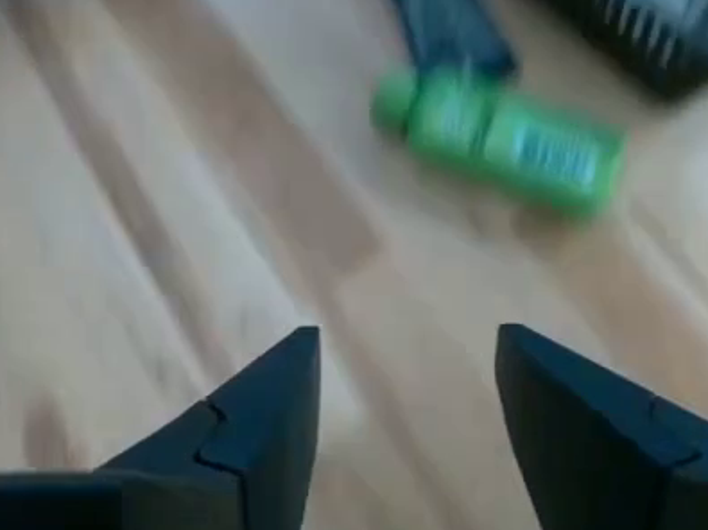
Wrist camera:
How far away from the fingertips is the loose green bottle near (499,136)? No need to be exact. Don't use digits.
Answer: one hundred twenty-nine millimetres
